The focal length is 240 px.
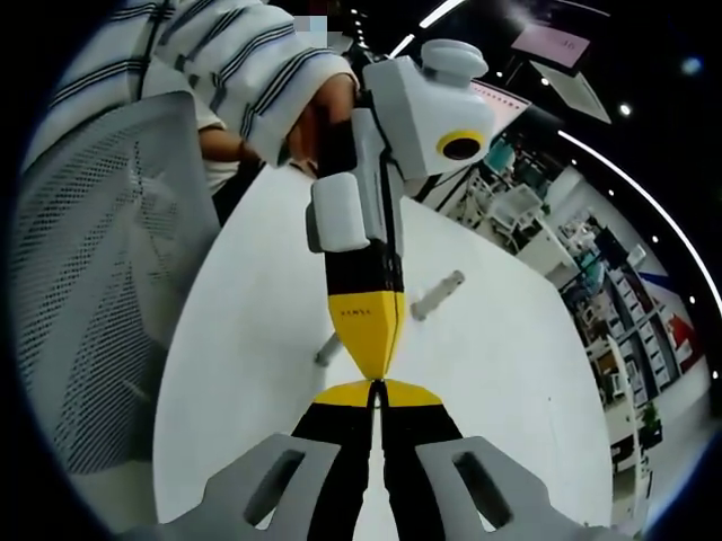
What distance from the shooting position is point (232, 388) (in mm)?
150

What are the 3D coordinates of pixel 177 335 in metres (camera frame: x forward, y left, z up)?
(0.148, 0.164, -0.050)

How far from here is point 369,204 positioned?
9.3cm

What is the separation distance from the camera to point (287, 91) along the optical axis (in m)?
0.098

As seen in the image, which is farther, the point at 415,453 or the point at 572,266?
the point at 572,266

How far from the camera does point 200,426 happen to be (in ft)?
0.379

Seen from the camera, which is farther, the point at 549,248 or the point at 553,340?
the point at 549,248

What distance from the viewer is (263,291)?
220 mm

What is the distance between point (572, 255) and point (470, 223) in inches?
95.18

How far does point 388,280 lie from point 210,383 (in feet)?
0.529

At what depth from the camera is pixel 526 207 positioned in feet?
6.571

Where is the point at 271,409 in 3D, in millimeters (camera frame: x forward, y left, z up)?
(156, 80, -106)

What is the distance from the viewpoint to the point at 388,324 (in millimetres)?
100

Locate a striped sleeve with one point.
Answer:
(227,58)

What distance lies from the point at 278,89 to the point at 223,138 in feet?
1.327

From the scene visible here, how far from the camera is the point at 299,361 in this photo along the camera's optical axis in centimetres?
19.5

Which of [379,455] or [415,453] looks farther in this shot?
[379,455]

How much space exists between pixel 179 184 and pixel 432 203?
204.6cm
